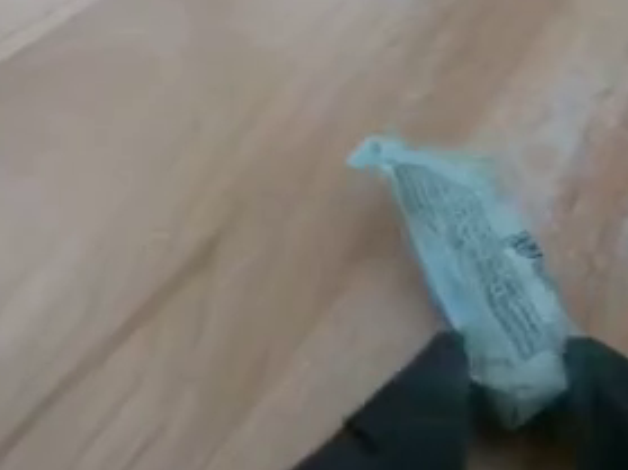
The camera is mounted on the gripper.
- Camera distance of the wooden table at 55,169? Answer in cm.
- Close to 13.1 centimetres.
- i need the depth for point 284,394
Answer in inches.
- 3.7 inches or so.
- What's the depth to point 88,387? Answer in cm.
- Somewhere near 10.0 centimetres.
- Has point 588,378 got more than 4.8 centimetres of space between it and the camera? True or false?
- True.
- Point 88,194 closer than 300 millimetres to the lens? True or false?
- True.
